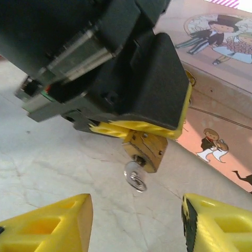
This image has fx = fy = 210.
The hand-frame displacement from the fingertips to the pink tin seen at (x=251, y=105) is 7.5 cm to the right, 2.6 cm up and 5.9 cm forward.
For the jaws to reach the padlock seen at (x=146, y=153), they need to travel 0.6 cm to the right, 0.1 cm up and 4.0 cm forward.
